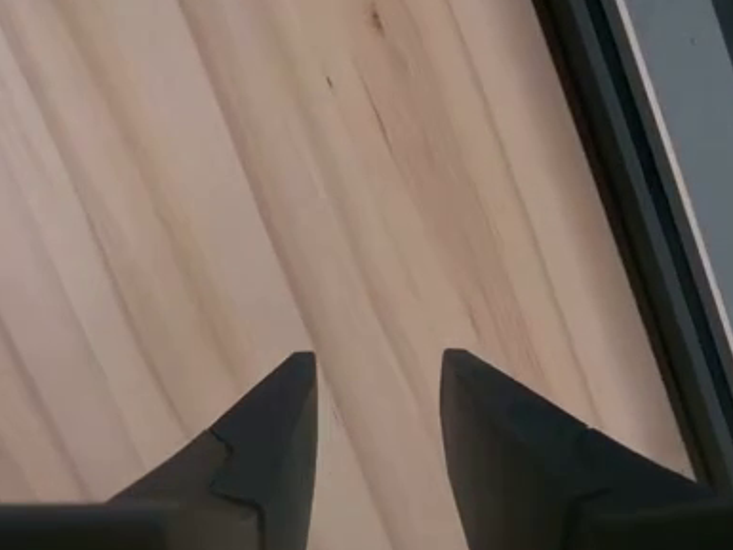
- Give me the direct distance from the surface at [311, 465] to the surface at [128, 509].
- 2.2 inches.
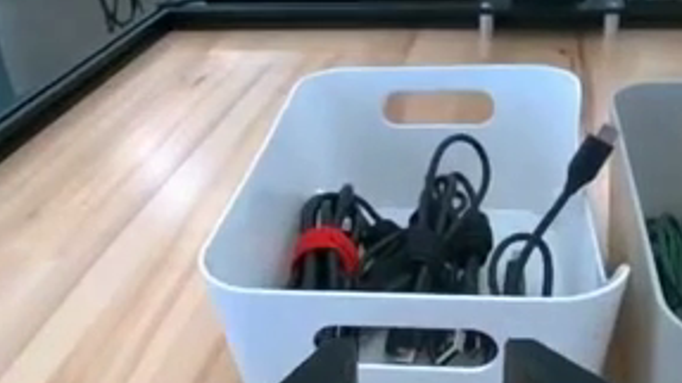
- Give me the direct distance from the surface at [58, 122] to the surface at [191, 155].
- 5.5 inches.
